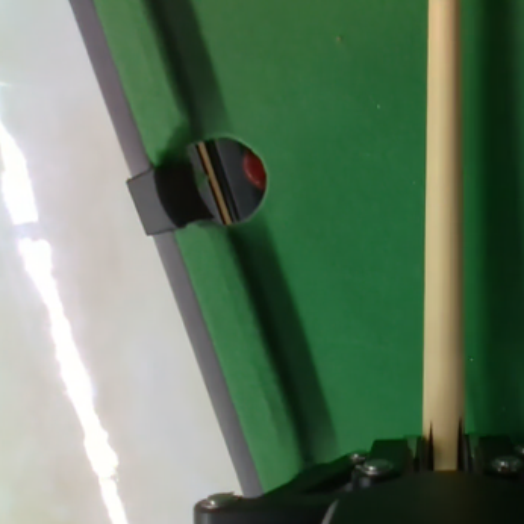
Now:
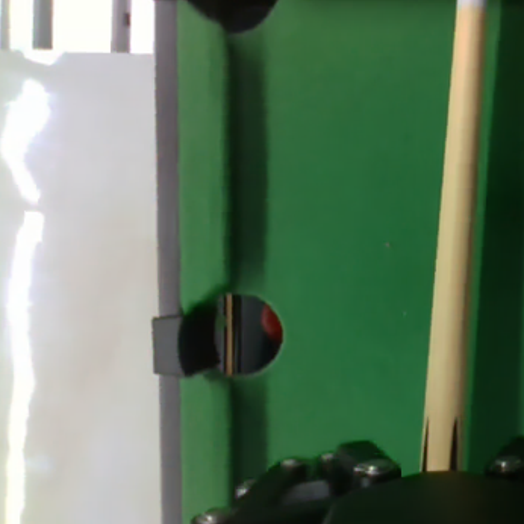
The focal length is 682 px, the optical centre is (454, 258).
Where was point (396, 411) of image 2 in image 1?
[401, 210]
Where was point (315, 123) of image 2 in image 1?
out of view
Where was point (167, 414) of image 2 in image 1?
[174, 272]
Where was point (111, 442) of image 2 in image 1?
[147, 349]
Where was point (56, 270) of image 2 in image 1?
[36, 196]
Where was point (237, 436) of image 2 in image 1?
[252, 281]
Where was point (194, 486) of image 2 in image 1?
[224, 335]
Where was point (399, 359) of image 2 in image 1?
[388, 156]
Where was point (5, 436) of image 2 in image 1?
[45, 375]
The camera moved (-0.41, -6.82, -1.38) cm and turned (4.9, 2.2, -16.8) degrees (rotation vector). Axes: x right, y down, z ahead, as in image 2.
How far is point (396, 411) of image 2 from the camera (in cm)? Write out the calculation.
Same point in image 1: (401, 210)
Lens distortion: small
Corrected for the turn = (401, 210) rotated by (-4.9, -2.2, 16.8) degrees = (383, 250)
Parallax in y = 250 - 411 = -161 px
Pixels from centre = 250 - 258 = -8 px
Depth = (focal length · move down - pixels from centre · move ahead) / parallax = (682 · (-6.82) - (-8) · (-1.38)) / (-161) = (-4651.24 - 11.04) / (-161) = -4662.28 / (-161) = 29.0 cm
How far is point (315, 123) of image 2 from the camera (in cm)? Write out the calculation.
Same point in image 1: out of view, so can't triangulate
Depth ≈ 28.7 cm
